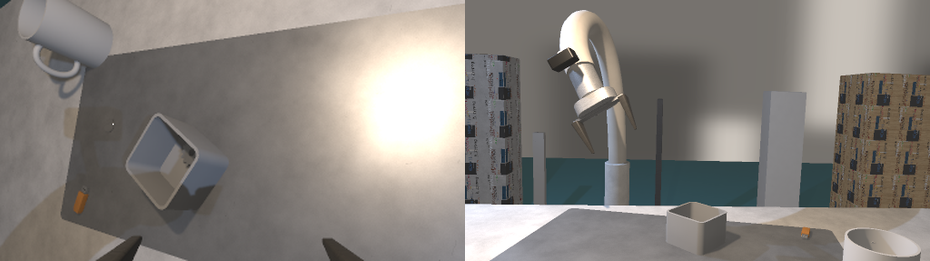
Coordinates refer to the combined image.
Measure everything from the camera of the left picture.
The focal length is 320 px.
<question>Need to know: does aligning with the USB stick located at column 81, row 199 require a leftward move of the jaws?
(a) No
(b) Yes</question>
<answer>b</answer>
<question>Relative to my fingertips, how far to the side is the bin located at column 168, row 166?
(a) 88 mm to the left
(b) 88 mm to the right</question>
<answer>a</answer>
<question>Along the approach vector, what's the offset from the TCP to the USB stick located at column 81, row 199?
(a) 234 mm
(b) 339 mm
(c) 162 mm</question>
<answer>b</answer>
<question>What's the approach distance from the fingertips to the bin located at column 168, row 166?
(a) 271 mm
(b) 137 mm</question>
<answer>a</answer>
